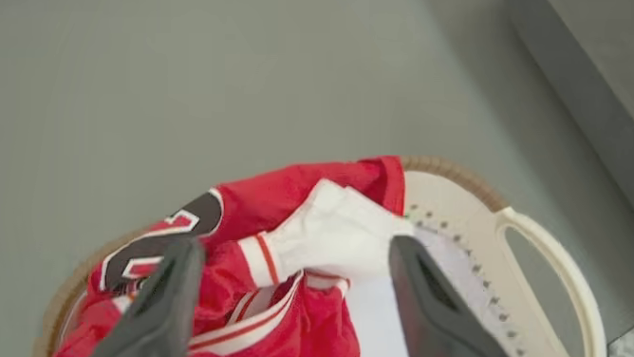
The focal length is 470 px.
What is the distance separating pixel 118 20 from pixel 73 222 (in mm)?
233

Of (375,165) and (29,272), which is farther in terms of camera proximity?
(29,272)

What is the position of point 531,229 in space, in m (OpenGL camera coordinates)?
(0.134, -0.032, -0.294)

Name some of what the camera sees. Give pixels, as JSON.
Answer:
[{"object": "basket", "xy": [557, 277]}]

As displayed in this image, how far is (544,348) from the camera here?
29.7 cm

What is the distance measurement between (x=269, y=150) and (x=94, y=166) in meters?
0.167

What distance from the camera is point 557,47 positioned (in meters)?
0.485

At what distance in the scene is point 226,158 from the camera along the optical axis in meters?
0.453

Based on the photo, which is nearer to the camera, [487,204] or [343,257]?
[343,257]

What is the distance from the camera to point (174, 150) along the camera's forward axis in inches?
17.48

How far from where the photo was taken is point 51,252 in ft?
1.240

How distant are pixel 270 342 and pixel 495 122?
1.273 ft

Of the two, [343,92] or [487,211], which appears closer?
[487,211]

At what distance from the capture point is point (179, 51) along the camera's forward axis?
49.5cm

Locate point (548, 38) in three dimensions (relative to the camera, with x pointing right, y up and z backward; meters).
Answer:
(0.234, 0.142, -0.492)

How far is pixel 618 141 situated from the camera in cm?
45.7

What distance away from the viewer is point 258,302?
0.267m
